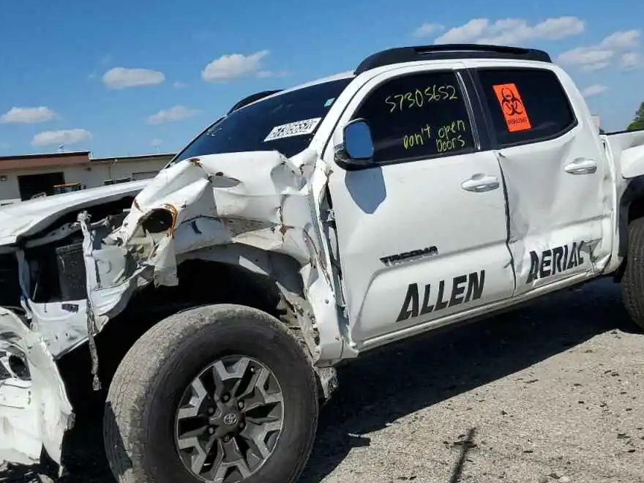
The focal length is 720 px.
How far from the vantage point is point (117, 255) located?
2871 mm

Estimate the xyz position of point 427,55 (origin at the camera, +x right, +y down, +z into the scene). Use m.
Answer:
(0.63, -1.10, 4.25)

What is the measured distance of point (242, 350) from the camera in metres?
3.04

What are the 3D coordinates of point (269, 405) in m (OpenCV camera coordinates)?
(-0.23, 0.72, 3.14)

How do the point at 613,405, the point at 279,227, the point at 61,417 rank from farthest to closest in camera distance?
the point at 613,405, the point at 279,227, the point at 61,417

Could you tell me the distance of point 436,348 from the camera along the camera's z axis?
5.65m

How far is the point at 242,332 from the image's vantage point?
303 centimetres

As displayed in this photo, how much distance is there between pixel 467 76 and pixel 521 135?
50 cm

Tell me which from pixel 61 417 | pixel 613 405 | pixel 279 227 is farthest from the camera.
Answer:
pixel 613 405

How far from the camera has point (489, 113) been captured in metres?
4.28

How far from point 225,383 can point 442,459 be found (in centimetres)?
119

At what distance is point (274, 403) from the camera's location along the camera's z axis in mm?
3153

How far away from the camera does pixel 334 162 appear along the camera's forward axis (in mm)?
3470

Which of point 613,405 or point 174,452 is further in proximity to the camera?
point 613,405

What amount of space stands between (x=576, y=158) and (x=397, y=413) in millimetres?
1995

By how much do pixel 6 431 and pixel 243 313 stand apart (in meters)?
1.07

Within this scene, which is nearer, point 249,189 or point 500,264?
point 249,189

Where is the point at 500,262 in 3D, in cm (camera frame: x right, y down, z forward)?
(101, 12, 407)

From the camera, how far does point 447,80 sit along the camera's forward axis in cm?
418

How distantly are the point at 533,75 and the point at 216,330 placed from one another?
2.93m

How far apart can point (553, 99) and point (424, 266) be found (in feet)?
5.90

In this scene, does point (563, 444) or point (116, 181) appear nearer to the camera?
point (563, 444)

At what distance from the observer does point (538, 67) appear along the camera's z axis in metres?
4.81
